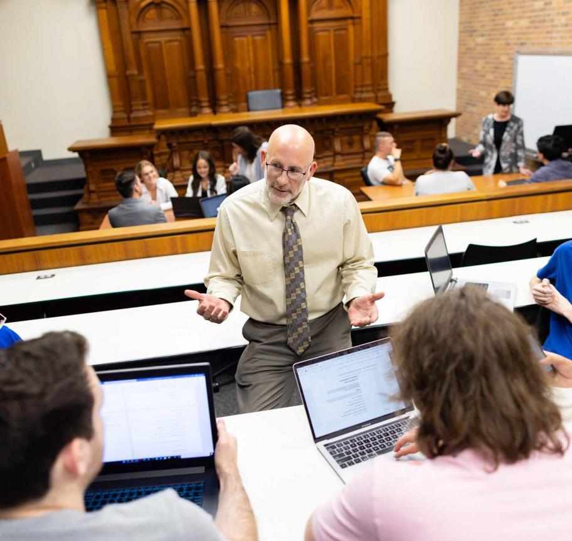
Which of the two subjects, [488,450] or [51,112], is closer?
[488,450]

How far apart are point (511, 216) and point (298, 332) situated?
2214 mm

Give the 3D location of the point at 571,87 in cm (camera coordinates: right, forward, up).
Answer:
(315, 629, 202)

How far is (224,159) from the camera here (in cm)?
718

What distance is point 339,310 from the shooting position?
87.7 inches

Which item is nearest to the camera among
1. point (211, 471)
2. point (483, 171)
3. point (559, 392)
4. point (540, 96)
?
point (211, 471)

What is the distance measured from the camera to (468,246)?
2980mm

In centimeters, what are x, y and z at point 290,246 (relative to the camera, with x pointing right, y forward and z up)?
(1, 209, 9)

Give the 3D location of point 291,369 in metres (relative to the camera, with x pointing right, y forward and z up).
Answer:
(0.02, 2.15, -0.37)

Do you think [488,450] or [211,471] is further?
[211,471]

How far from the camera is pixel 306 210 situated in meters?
2.12

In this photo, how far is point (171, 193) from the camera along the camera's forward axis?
4836 millimetres

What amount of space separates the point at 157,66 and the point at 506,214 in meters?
5.82

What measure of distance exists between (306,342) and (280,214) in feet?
1.60

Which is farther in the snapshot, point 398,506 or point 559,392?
point 559,392

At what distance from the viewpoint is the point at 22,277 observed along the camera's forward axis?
3234mm

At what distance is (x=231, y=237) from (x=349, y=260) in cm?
46

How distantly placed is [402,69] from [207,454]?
26.9 feet

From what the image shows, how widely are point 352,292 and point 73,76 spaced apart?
23.3ft

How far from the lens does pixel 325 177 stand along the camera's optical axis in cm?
705

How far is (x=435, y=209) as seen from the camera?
3.60m

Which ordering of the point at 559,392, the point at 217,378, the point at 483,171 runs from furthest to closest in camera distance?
the point at 483,171
the point at 217,378
the point at 559,392

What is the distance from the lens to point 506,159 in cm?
534
